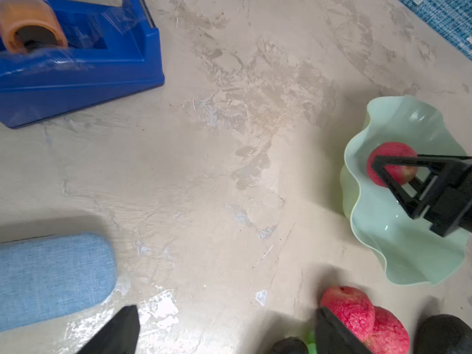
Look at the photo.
(1) Distance between end-effector fingertips and the red fruit at (346, 301) in cm?
Solution: 21.9 cm away.
(2) how far to the pale green fruit bowl at (417, 256) from the fingertips
[cm]
Solution: Approximately 31.9 cm.
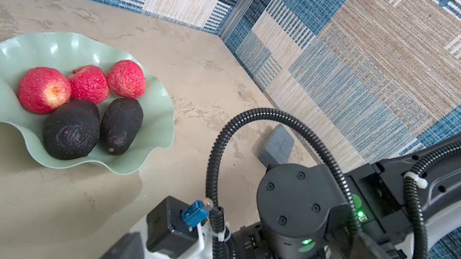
(3) Distance between end-effector fingertips and the pale green fruit bowl at (63, 51) in cm?
Solution: 39.9 cm away.
(4) how far to the red fruit at (43, 90) from the fingertips
[cm]
Solution: Approximately 32.7 cm.
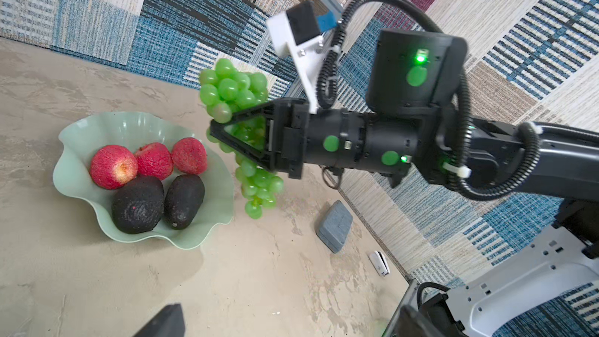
(5) Distance between end-effector fingertips and the red fruit at (114, 163) in cm?
Solution: 32.4 cm away.
(6) how far to the pale green fruit bowl at (131, 129) from the fingertips
[cm]
Solution: Approximately 39.5 cm.
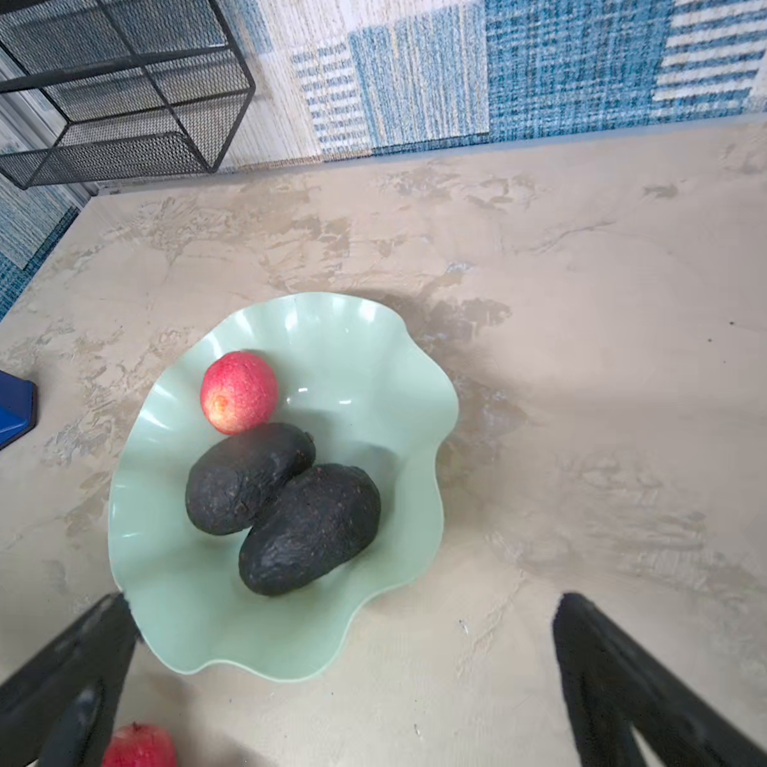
(7) Distance between end-effector fingertips and the red fruit at (241, 385) in cm?
Solution: 21.6 cm away.
(8) how far to the pale green fruit bowl at (365, 392) from the fingertips
[cm]
Solution: Approximately 22.2 cm.
